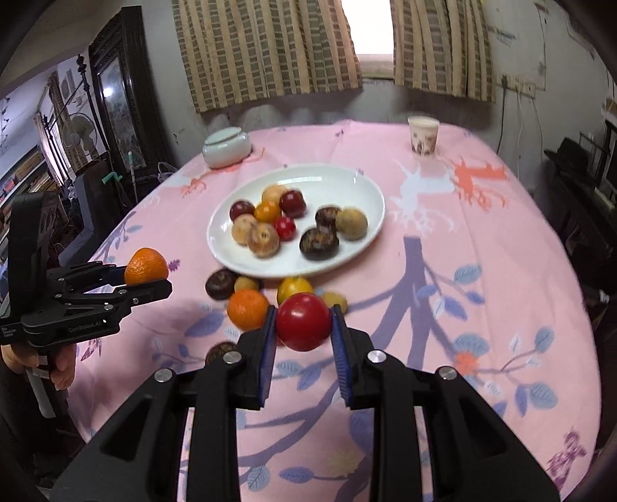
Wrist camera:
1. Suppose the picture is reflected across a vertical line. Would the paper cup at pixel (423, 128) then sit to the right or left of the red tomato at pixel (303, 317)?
left
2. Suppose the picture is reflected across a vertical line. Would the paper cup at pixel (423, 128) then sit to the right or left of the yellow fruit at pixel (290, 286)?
left
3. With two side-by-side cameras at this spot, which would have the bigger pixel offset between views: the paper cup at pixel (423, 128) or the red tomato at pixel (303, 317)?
the red tomato
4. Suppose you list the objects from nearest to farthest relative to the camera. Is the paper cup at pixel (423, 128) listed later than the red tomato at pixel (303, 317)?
yes
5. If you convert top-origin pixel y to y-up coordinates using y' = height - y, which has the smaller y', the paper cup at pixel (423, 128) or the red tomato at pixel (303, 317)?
the red tomato
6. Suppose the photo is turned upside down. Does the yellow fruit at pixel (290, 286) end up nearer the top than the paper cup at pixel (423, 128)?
yes
